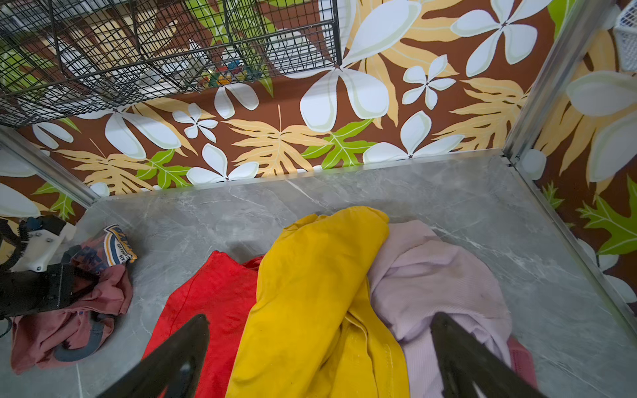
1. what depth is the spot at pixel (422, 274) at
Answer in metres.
0.269m.
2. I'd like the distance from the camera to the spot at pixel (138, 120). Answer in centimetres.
52.3cm.
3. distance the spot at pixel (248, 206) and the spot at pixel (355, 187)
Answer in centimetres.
26.1cm.
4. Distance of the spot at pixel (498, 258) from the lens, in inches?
14.2in.
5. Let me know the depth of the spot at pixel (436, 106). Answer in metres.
0.464m.
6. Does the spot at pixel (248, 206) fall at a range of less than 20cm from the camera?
No.
